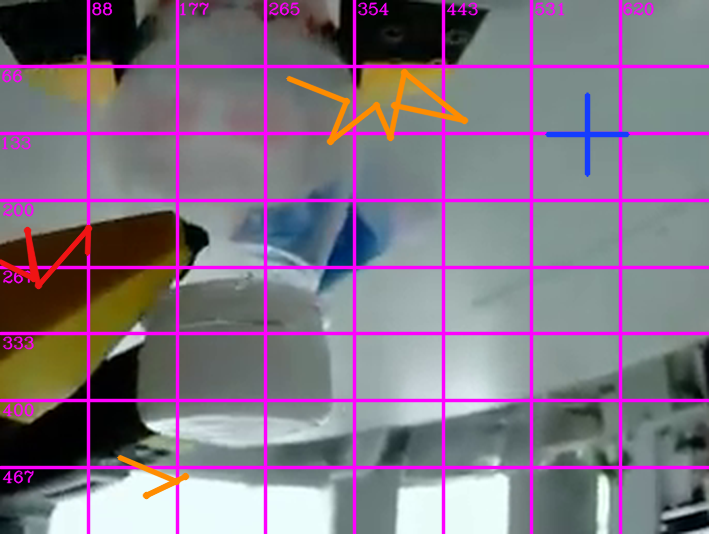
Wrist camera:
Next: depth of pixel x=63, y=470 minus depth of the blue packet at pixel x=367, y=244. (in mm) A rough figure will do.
-189 mm
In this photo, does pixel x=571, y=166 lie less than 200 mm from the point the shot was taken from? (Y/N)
N
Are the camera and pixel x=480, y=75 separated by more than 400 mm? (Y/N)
N
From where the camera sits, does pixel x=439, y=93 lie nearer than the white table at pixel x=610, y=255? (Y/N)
Y
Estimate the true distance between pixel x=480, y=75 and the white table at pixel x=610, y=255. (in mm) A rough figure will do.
267 mm
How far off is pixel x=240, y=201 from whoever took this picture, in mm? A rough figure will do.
74 mm
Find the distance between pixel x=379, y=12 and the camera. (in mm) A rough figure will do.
74 mm
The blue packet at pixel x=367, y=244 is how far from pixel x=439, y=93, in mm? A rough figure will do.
104 mm
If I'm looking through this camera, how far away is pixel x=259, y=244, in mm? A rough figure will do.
74 mm
